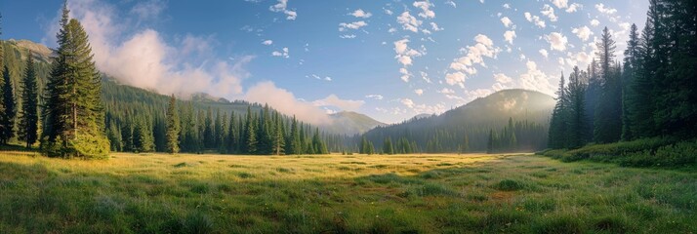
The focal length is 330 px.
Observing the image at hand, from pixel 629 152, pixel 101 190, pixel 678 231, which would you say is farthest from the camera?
pixel 629 152

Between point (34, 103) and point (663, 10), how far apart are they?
347 feet

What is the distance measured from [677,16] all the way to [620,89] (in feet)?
130

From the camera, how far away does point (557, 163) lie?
39.7 metres

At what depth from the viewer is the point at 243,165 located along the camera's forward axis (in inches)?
1293

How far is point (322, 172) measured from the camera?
27594 mm

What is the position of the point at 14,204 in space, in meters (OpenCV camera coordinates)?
(-9.79, 2.56, 9.77)

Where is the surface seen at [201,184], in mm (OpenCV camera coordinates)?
(-6921, 3196, 15727)

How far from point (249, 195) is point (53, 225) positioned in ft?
21.7

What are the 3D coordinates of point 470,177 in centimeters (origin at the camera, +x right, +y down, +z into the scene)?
(823, 413, 2261)

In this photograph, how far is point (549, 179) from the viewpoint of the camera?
20.6 metres

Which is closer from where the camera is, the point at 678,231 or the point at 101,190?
the point at 678,231

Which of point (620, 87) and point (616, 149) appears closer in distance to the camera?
point (616, 149)

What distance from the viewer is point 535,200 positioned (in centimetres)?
1180

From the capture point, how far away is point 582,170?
26.2 metres

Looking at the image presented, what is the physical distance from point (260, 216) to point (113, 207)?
13.9 feet

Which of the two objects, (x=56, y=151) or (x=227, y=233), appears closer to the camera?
(x=227, y=233)

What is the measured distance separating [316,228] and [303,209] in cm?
215

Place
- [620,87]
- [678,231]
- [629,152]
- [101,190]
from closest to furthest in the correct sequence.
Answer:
[678,231], [101,190], [629,152], [620,87]

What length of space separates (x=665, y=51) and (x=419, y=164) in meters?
28.0

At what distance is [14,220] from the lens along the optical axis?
27.0 feet

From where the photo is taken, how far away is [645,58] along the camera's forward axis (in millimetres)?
39188

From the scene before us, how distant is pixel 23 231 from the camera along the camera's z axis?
7430 mm
